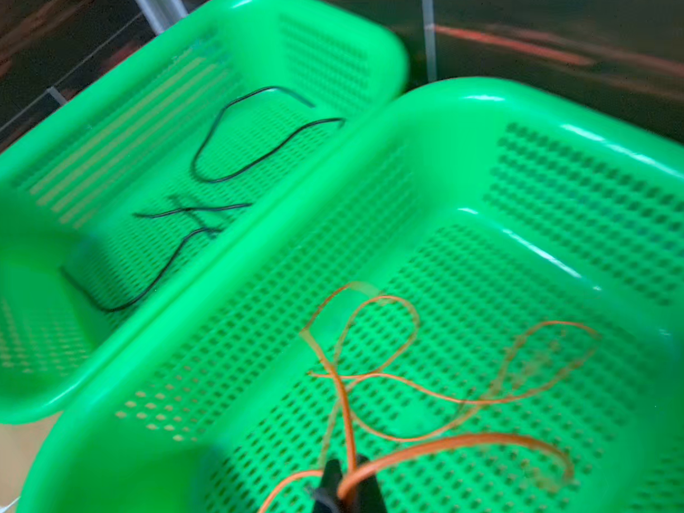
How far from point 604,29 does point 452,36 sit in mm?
104

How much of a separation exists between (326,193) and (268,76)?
262mm

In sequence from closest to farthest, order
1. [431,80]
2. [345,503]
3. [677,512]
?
[345,503], [677,512], [431,80]

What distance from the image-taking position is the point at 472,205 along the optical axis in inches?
11.89

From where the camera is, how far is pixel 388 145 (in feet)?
0.845

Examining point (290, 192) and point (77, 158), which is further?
point (77, 158)

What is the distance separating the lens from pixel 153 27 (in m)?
0.594

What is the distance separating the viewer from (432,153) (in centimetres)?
27.5

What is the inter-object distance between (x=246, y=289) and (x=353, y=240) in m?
0.085

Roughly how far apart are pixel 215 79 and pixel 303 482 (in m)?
0.390

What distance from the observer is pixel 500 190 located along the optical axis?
0.279 m

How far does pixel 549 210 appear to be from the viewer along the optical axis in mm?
256

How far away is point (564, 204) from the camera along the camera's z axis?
0.244 meters

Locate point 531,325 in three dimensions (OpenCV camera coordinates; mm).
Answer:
(131, 45, 257)

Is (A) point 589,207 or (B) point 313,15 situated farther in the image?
(B) point 313,15

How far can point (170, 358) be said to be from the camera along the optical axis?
0.722ft

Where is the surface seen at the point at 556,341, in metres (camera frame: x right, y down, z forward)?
(0.144, 0.054, 0.249)
